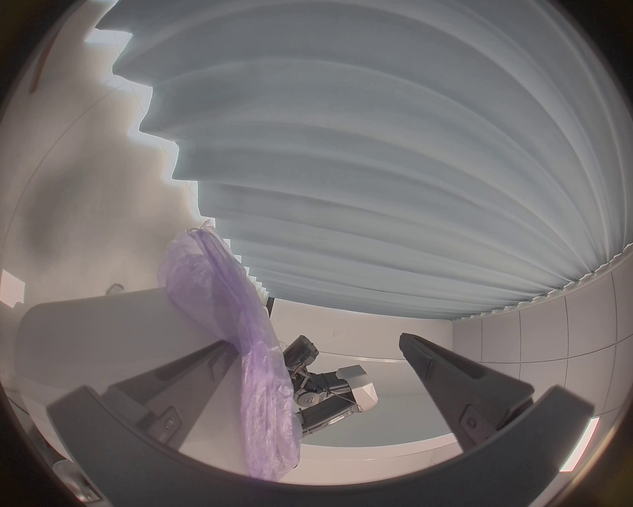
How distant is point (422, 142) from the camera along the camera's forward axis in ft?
0.840

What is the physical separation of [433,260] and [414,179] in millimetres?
442

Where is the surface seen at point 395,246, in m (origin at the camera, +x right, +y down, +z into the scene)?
(0.306, -0.030, 0.628)

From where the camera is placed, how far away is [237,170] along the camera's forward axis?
44.6 cm

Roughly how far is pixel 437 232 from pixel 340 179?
1.378 ft

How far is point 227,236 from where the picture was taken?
0.815 metres

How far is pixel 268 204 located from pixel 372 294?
1006 millimetres

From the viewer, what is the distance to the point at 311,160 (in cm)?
43.1

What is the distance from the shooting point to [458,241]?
0.555 m

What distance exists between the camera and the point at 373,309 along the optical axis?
6.251ft

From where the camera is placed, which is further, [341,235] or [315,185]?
[341,235]

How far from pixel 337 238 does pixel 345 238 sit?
0.028m

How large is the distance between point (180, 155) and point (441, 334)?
3118 mm

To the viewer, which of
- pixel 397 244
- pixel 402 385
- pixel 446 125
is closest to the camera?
pixel 446 125

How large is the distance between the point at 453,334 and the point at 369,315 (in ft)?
4.487

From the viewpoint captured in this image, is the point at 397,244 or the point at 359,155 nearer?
the point at 359,155

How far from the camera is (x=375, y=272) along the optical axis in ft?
3.049

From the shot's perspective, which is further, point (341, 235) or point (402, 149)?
point (341, 235)

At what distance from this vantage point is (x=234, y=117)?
0.262 meters

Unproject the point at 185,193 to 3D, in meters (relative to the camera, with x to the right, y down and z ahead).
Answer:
(-0.539, -0.247, 0.567)

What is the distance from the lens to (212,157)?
438mm

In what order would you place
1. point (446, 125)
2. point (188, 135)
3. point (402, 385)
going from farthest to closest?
1. point (402, 385)
2. point (188, 135)
3. point (446, 125)

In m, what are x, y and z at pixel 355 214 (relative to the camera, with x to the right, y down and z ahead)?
(0.136, -0.138, 0.581)
